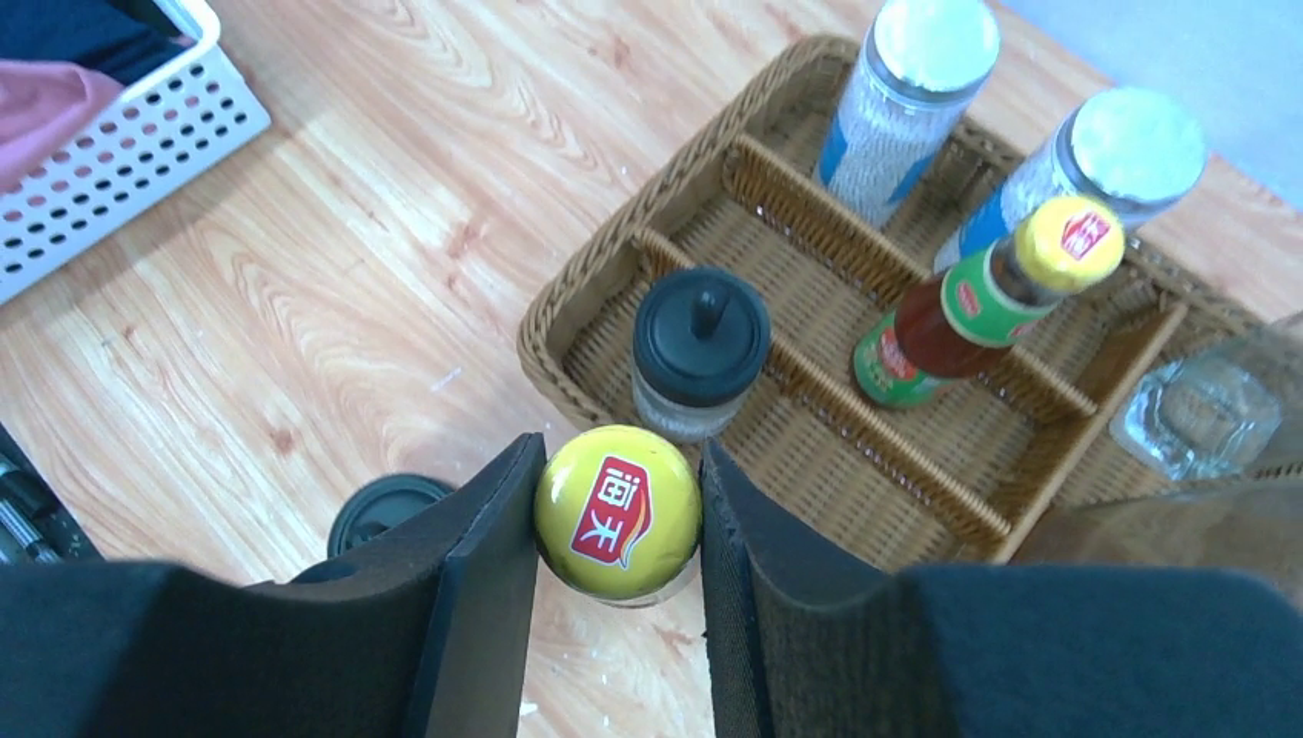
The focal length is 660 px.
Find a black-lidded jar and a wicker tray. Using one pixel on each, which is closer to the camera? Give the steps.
Black-lidded jar: pixel (702, 315), depth ≈ 27.0 cm
Wicker tray: pixel (930, 483), depth ≈ 35.2 cm
Compare the depths: 27.0 < 35.2
Closer: black-lidded jar
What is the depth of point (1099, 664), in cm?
3.3
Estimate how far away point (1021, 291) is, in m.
0.24
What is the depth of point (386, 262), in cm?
43.6
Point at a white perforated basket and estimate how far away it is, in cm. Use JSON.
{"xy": [188, 114], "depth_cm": 41.0}
